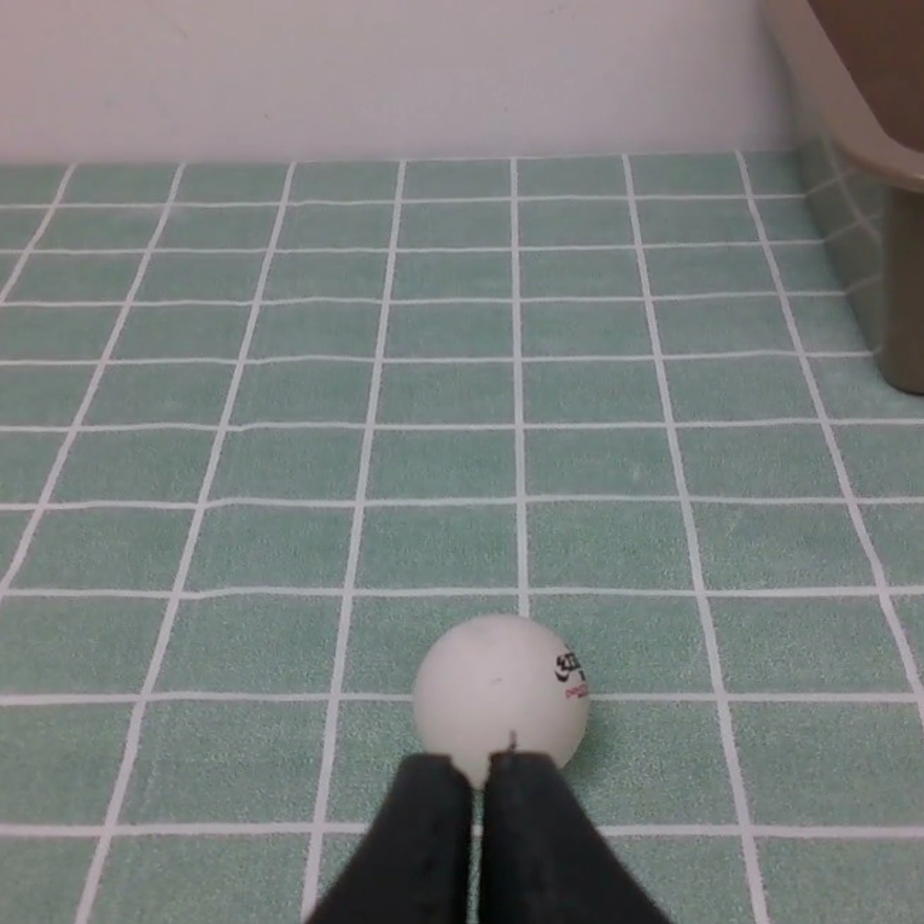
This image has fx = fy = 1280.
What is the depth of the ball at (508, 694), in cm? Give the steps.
True size: about 3.8 cm
Edges: (415, 720), (585, 673)
Apparent size = sqrt((585 - 415)^2 + (720 - 673)^2) = 176 px
Depth = focal length * true size / apparent size = 1280 * 3.8 / 176 = 27.6 cm
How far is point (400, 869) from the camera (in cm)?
9.1
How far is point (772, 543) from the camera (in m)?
0.344
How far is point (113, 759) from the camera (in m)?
0.293
